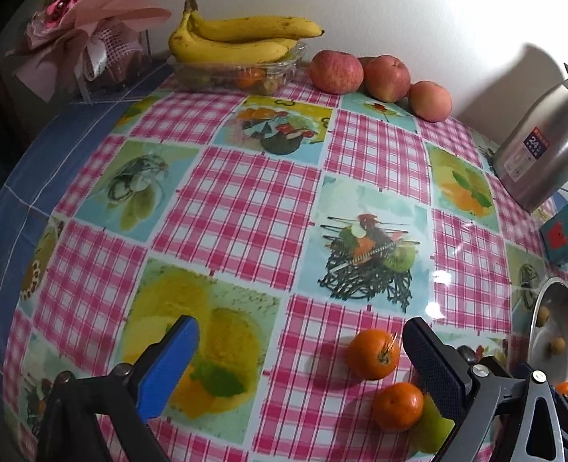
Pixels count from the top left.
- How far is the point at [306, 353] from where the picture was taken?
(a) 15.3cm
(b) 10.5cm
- a
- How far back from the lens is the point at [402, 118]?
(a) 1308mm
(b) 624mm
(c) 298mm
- c
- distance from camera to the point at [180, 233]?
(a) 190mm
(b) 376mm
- a
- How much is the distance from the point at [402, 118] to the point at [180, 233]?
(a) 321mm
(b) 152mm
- a
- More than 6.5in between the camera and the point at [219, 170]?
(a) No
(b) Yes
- b
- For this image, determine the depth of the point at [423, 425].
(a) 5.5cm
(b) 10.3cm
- b
